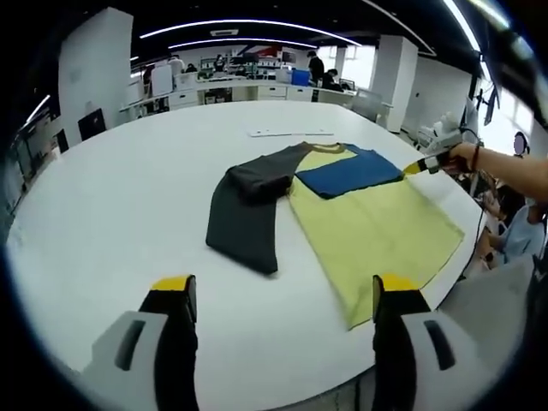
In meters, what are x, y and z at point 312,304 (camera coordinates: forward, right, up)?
(0.179, 0.034, -0.114)

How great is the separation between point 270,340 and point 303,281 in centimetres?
8.2

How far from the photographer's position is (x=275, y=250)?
226 millimetres

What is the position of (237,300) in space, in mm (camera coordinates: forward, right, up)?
(175, -49, -108)

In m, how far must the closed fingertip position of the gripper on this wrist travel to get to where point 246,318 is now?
0.088

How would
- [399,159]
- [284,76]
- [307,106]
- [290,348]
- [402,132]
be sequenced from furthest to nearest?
[402,132] → [284,76] → [307,106] → [399,159] → [290,348]

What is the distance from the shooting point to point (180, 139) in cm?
50.6

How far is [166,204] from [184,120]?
0.585 m

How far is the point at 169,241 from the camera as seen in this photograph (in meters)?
0.222

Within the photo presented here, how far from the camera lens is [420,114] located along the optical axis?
3.133 metres

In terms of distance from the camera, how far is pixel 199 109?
0.821m

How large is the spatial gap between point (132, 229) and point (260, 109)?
2.556 ft

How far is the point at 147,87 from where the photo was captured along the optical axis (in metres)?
1.460

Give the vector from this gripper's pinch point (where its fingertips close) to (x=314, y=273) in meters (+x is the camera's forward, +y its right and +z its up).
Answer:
(0.086, 0.043, -0.037)

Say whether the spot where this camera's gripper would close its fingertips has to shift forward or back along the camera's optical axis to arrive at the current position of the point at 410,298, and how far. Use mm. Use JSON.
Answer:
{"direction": "back", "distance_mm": 57}

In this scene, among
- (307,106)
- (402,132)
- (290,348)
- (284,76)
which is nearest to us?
(290,348)

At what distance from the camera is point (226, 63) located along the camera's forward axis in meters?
4.330

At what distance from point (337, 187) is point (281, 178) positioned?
11.7cm

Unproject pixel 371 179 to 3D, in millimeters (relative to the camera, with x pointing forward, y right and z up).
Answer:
(377, 204, 54)

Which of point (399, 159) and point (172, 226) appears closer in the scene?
point (172, 226)

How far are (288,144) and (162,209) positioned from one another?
369 millimetres

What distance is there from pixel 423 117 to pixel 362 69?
2.262 m

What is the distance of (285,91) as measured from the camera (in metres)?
2.114

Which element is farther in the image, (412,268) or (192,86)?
(192,86)

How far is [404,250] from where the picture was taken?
0.783ft

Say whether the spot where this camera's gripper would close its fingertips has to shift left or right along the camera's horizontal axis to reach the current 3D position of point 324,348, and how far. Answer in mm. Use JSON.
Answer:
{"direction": "right", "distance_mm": 46}

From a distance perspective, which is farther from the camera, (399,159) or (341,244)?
(399,159)
